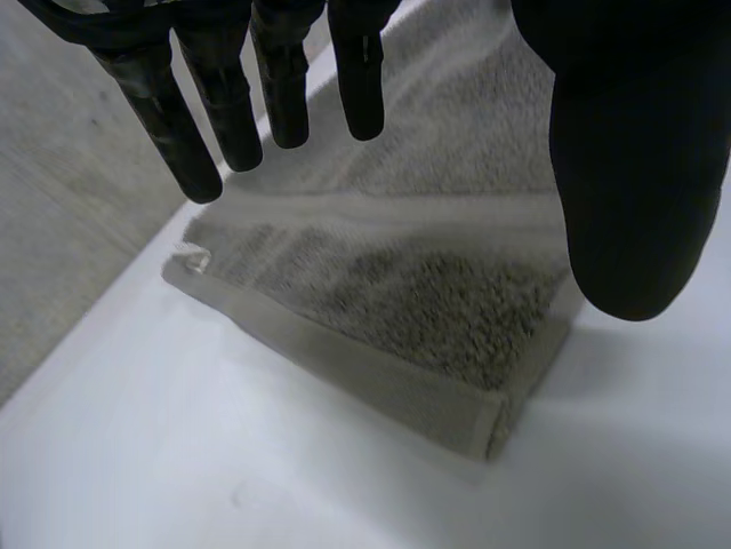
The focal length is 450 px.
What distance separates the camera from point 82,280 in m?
0.58

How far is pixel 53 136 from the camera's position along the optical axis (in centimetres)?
56.0

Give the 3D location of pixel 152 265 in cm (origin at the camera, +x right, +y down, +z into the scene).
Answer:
(-25.0, -1.5, 52.2)

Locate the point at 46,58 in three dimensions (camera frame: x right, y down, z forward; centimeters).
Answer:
(-39.9, -27.3, 55.4)

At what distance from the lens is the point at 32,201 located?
0.55m

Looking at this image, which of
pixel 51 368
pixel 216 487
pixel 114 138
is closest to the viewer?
pixel 216 487

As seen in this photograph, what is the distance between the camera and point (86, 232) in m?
0.58

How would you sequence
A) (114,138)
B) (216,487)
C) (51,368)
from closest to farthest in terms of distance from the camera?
1. (216,487)
2. (51,368)
3. (114,138)

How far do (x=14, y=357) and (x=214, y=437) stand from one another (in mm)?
470

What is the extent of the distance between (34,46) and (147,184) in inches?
7.87

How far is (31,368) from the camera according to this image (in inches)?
21.61

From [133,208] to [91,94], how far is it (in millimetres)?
154

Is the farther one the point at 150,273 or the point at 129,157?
the point at 129,157

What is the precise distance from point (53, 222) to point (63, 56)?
0.21 m

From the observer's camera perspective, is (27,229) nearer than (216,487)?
No

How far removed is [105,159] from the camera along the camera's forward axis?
0.60 m

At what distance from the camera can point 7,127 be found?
530mm

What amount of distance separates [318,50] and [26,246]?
572mm

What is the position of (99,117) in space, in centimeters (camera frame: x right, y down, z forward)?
(-35.6, -21.5, 59.3)

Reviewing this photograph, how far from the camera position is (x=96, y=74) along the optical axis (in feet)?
1.93

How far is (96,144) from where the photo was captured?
0.59 m

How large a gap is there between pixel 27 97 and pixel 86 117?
2.42 inches

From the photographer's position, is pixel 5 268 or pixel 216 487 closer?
pixel 216 487
